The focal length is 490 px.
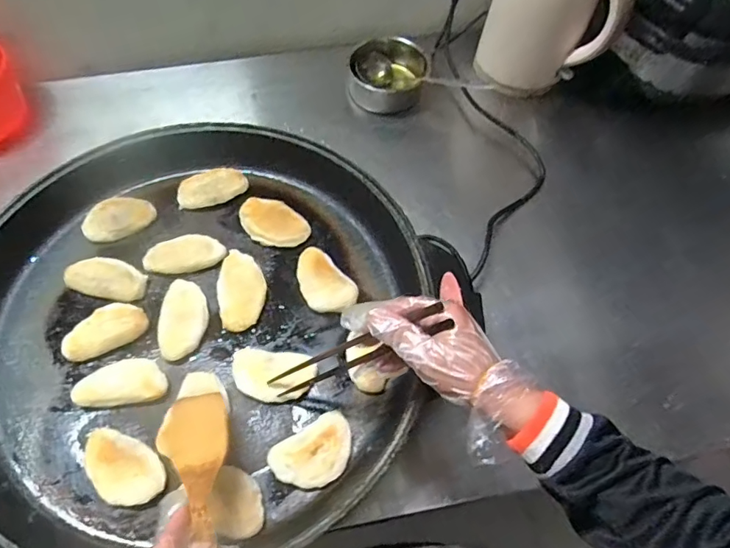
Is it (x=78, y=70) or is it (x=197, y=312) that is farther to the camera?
(x=78, y=70)

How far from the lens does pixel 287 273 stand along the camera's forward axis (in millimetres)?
622

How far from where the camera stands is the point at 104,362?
55.1cm

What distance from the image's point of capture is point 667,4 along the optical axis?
743 millimetres

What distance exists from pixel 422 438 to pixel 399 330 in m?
0.388

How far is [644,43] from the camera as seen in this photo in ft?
2.529

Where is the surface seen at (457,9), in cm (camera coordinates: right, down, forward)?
(16.1, -46.7, 88.1)

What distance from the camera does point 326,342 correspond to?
0.579 m

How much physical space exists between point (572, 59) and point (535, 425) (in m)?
0.663

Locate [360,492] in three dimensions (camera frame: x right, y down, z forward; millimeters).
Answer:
(-5, 199, 448)

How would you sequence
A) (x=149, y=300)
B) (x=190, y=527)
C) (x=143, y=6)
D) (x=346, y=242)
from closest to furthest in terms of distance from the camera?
(x=190, y=527) → (x=149, y=300) → (x=346, y=242) → (x=143, y=6)

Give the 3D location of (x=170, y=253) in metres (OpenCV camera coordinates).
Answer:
(-0.247, -0.026, 0.602)

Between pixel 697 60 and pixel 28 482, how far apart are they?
1.026 m

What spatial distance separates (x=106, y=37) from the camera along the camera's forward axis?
862 millimetres

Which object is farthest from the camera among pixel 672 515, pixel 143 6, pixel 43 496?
pixel 143 6

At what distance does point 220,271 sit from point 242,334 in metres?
0.087

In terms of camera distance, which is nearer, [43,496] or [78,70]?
[43,496]

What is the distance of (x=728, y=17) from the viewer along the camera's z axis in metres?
0.716

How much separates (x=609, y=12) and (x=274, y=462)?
762mm

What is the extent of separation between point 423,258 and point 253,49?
60.2cm

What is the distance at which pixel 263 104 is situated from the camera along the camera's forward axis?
0.835 meters

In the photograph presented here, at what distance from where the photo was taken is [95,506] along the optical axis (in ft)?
1.554

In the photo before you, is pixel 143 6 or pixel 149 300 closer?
pixel 149 300
